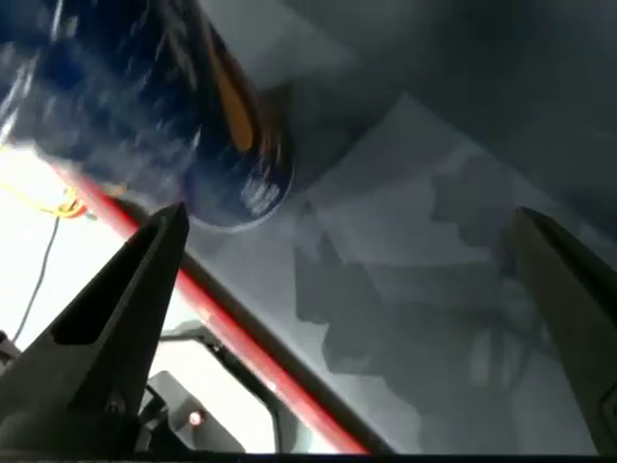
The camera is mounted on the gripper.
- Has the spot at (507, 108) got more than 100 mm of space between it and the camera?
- Yes
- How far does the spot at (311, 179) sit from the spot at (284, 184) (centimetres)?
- Looks like 1.5 cm.
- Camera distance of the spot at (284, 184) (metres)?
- Somewhere near 0.233 m.
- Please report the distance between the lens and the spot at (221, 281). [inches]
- I'd say 8.9 in.
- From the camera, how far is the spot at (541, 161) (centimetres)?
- It's roughly 21.8 cm from the lens.
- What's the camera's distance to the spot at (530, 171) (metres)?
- Roughly 0.217 m.
